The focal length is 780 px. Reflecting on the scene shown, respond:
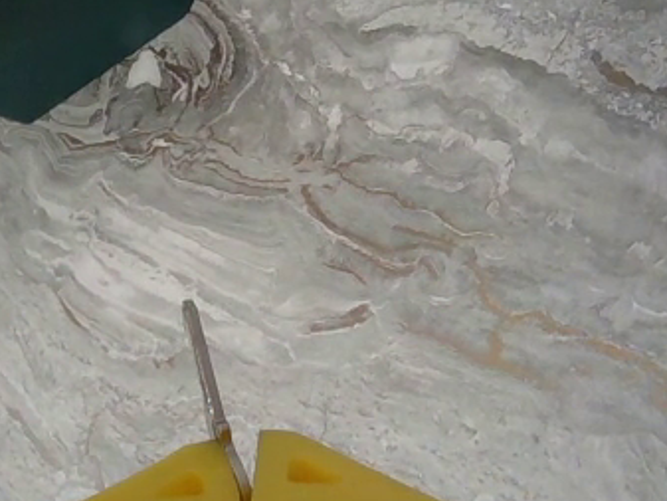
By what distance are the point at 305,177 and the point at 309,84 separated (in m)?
0.04

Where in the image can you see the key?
(208, 383)

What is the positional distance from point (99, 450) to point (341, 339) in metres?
0.12

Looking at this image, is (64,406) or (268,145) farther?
(64,406)

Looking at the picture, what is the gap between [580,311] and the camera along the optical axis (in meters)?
0.23

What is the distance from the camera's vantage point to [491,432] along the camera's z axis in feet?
0.77

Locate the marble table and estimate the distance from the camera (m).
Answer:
(549, 107), 0.236 m

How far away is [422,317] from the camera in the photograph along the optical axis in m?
0.25

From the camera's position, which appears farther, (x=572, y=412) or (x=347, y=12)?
(x=347, y=12)

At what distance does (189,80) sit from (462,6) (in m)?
0.12

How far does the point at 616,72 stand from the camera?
0.23 meters

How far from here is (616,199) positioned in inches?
8.79

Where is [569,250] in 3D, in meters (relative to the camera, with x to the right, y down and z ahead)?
(0.066, -0.001, 0.228)

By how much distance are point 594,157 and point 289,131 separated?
0.352 ft

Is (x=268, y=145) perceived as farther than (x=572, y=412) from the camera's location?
Yes

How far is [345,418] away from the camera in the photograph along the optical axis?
25.9 centimetres

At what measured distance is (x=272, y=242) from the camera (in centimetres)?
28.3

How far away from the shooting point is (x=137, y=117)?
328 millimetres

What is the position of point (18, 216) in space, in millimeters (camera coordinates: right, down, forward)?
(-155, -16, 364)
